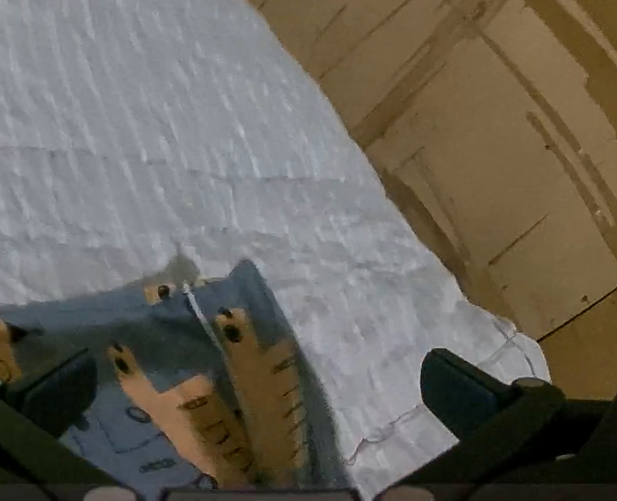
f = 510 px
distance camera the surface at (362,377)
Round it. Don't use digits.
Thirty-three centimetres.
Need depth of the surface at (174,255) from the camera. Round it. Don't use digits.
Twenty-eight centimetres.
What's the distance between the surface at (197,350) and the surface at (139,275)? Round it. Don't use digits.
Six centimetres.
How far is it from the surface at (414,172) over to the surface at (35,443)? Round it. Don't use digits.
Sixty-six centimetres.
